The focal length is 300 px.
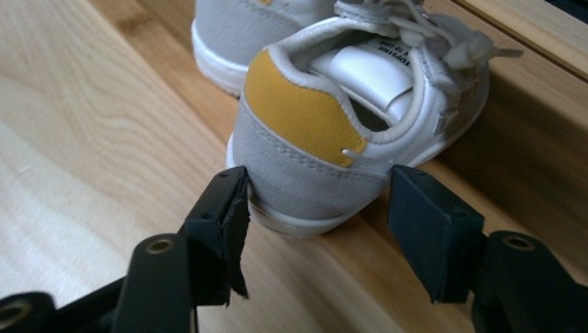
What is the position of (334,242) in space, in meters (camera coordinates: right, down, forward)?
(0.019, 0.035, 0.140)

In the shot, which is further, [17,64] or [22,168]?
[17,64]

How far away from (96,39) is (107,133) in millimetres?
73

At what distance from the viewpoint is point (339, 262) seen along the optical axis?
135mm

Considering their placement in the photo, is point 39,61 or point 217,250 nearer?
point 217,250

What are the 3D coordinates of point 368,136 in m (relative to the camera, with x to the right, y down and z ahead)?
(0.022, -0.009, 0.087)

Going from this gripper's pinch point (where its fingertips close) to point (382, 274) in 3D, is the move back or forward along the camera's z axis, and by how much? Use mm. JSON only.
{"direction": "forward", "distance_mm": 22}

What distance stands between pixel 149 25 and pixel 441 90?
18.3 centimetres

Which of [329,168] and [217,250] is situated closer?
[217,250]

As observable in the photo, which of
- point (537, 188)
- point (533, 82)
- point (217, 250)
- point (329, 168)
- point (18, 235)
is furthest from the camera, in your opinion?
point (533, 82)

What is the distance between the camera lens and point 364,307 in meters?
0.13

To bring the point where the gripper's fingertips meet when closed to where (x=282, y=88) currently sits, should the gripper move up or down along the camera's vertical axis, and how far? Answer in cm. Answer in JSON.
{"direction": "up", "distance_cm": 2.8}

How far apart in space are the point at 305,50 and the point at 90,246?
120 millimetres

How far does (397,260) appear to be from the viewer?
0.14m

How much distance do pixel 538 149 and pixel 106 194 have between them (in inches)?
9.29

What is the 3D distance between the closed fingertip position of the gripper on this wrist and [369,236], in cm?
4.8

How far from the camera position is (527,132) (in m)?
0.18

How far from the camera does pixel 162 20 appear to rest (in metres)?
0.20

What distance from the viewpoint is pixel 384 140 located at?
9.0 cm

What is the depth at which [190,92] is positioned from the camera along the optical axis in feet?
0.56

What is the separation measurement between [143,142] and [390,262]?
0.14m

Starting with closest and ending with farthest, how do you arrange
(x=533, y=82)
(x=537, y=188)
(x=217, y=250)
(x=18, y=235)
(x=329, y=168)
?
(x=217, y=250) < (x=329, y=168) < (x=18, y=235) < (x=537, y=188) < (x=533, y=82)

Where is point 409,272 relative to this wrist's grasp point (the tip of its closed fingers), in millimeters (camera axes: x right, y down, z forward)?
(44, 42, 24)

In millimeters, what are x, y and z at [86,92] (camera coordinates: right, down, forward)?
(-115, -41, 166)

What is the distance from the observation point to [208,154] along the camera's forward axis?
155mm

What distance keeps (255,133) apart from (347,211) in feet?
0.13

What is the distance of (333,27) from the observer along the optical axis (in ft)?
0.32
